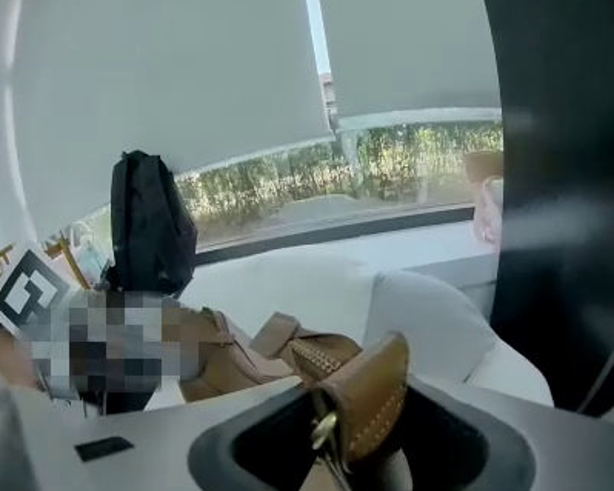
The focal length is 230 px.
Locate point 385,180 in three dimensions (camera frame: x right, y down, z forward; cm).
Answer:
(29.0, -25.1, 82.7)

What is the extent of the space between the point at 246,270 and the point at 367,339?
0.295 m

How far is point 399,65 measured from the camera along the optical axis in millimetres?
541

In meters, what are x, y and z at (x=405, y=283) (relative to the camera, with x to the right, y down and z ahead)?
(0.183, 0.073, 0.403)

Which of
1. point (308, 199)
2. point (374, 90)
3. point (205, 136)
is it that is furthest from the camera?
point (308, 199)

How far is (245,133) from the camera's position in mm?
723

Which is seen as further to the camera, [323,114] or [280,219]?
[280,219]

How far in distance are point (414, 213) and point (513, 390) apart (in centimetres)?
65.5

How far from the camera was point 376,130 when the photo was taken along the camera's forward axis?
74.9 centimetres

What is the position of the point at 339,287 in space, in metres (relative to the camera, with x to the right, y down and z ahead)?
(0.063, 0.083, 0.452)

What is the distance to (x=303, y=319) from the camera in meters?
0.456

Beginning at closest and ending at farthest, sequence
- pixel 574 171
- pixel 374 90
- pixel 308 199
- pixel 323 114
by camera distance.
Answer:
pixel 574 171, pixel 374 90, pixel 323 114, pixel 308 199

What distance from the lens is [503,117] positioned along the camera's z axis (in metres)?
0.338

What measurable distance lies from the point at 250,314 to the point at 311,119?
58.4 cm

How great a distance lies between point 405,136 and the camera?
741mm

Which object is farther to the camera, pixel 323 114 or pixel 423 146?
pixel 423 146

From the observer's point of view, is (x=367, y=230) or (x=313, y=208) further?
(x=313, y=208)

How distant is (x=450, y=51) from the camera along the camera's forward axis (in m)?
0.490

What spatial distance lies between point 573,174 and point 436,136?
2.011 feet

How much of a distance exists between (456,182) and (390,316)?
701 millimetres

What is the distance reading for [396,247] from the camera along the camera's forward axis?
663 millimetres

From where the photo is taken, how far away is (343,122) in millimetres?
661

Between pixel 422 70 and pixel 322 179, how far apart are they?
499 millimetres
